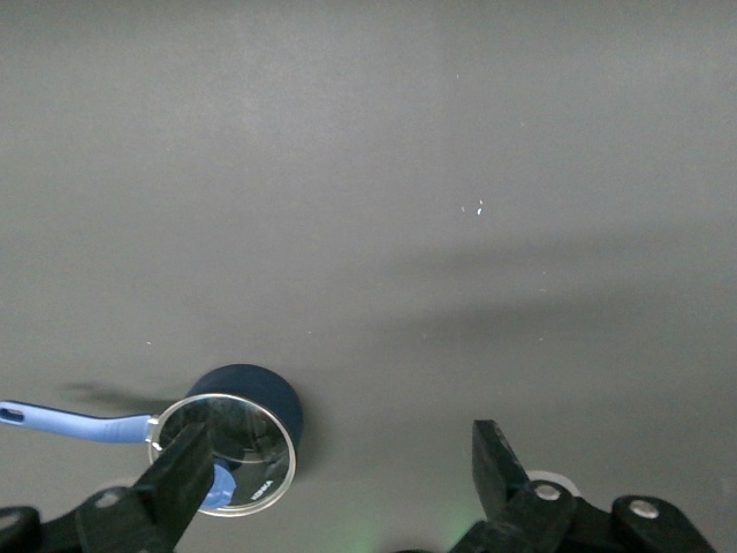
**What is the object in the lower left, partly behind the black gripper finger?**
It is a small saucepan with a glass lid.

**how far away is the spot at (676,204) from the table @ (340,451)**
52.3 centimeters.

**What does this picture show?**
A small dark blue pot with a light blue handle and a glass lid sits on a plain grey surface, with black gripper parts along the bottom edge.

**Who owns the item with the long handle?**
I can't tell from the photo who owns it.

